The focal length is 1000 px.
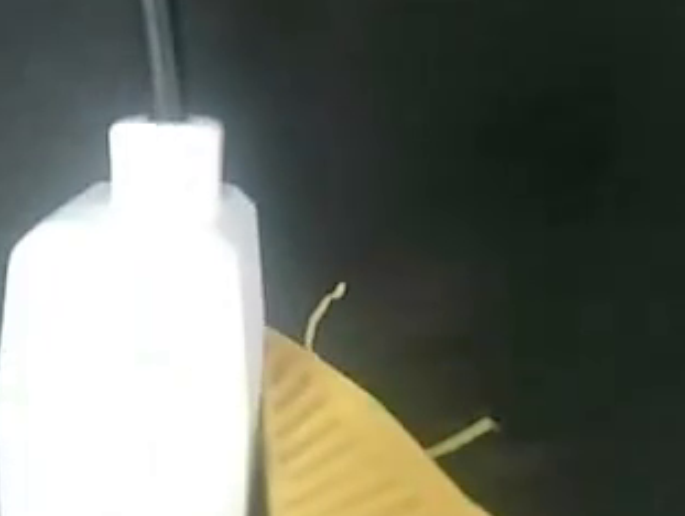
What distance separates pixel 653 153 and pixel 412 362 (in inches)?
1.66

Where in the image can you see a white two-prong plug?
[128,464]

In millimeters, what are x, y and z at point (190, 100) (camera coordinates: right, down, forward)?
(-19, -19, 121)

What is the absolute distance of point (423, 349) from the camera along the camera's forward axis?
144 mm

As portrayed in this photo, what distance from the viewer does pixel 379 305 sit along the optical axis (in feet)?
0.46

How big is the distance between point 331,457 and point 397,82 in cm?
4.7

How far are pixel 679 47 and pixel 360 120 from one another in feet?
0.13

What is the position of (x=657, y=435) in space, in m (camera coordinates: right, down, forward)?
(0.046, 0.026, 0.159)

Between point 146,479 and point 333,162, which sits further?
point 333,162

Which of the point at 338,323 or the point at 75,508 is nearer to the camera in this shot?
the point at 75,508

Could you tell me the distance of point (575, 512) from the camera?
0.17m

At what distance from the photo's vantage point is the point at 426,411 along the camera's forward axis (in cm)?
15.2

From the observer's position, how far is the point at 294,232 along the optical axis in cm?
13.1

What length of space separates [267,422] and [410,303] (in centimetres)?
3.8

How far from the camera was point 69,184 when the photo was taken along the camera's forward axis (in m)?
0.12

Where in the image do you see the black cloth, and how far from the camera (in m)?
(580, 34), 0.125 m

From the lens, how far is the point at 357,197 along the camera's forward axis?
0.13 m

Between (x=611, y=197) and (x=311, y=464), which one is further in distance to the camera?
(x=611, y=197)

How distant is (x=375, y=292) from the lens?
0.454 ft
